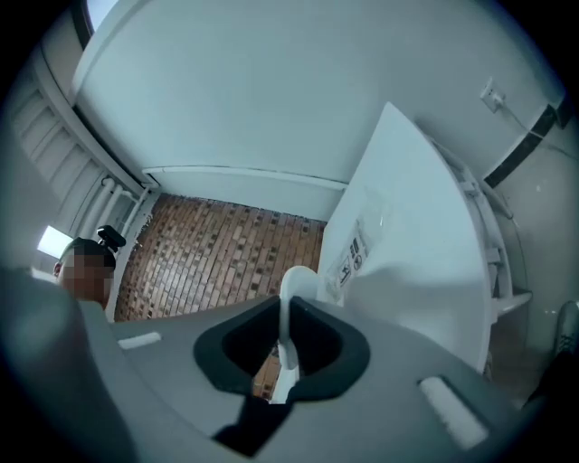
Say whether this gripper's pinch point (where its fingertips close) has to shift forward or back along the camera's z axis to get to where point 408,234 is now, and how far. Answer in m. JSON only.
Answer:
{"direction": "forward", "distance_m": 0.061}

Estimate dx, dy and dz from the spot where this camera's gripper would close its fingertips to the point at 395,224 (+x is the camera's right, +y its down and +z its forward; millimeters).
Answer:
(192, -63, 97)

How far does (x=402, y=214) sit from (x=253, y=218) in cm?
98.2

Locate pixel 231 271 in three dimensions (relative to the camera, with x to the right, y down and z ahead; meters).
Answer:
(-0.403, 0.286, 0.884)

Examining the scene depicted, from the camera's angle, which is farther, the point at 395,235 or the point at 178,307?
the point at 178,307

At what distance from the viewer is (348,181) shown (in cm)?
61.8

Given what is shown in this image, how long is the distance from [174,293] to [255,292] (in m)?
0.657

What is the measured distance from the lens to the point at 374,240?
0.271 meters

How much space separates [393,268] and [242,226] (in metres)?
0.996

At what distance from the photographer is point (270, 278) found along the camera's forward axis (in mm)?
874

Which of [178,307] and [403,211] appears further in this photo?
[178,307]

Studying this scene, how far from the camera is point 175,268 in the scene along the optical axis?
2.880 ft

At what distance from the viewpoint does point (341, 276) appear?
1.372 feet

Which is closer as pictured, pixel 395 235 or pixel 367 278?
pixel 395 235

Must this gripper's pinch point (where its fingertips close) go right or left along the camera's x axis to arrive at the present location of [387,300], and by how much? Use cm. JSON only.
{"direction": "right", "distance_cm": 16.3}

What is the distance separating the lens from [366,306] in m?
0.230

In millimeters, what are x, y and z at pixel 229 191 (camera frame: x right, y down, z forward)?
(-447, -292, 949)

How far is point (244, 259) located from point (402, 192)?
92.8cm

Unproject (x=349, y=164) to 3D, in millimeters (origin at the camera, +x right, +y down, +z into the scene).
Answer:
(261, -289, 532)

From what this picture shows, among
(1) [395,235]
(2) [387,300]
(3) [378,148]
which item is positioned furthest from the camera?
(3) [378,148]

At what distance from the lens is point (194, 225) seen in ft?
3.366

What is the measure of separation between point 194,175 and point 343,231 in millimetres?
1057

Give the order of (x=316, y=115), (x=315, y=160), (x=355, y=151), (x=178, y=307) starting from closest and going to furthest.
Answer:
(x=316, y=115)
(x=355, y=151)
(x=315, y=160)
(x=178, y=307)

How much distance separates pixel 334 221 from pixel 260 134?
55.0 centimetres

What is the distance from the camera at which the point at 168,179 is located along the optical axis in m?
0.955

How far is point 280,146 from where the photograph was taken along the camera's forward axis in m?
0.539

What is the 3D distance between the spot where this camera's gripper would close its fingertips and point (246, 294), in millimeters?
854
